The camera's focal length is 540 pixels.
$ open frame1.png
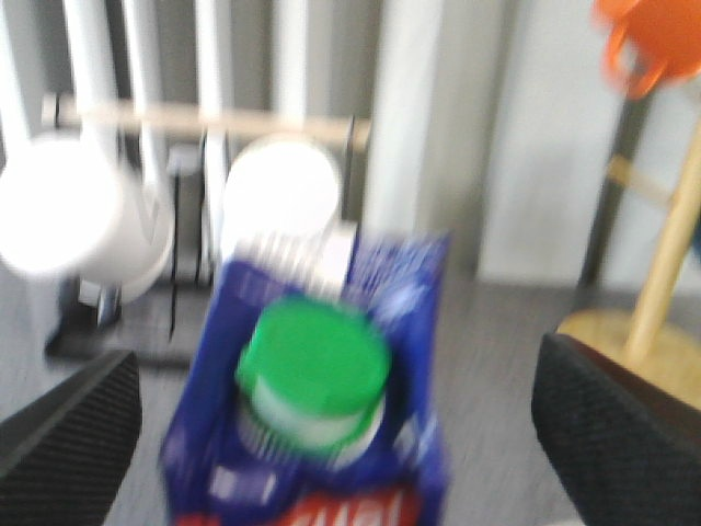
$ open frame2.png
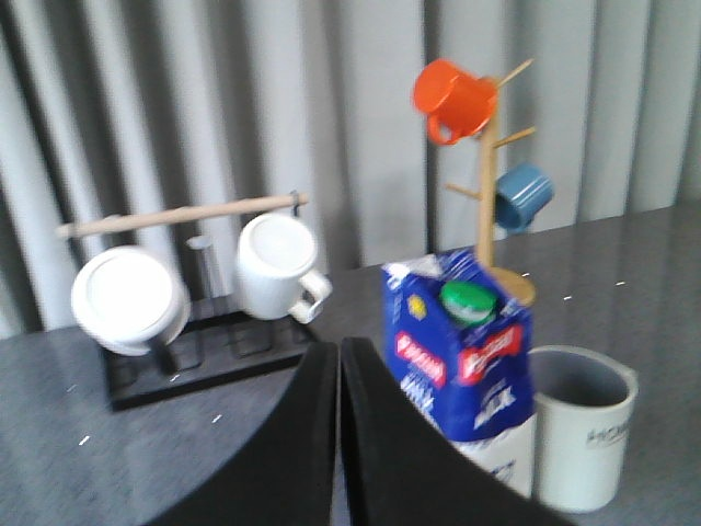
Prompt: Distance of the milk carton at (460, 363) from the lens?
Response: About 302 mm

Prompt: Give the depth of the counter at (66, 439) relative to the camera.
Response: About 486 mm

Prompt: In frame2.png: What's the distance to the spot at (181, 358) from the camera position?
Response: About 594 mm

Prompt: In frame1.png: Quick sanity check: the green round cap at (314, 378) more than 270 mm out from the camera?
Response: No

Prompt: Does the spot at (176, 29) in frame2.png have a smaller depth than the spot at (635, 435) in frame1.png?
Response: No

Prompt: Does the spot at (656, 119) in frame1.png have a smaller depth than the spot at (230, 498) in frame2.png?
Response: No

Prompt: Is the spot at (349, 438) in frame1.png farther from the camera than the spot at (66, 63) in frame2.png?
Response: No

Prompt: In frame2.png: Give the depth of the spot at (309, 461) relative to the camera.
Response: About 70 mm

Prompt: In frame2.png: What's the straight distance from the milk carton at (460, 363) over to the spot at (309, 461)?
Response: About 245 mm

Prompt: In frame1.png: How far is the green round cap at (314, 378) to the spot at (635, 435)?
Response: About 104 mm

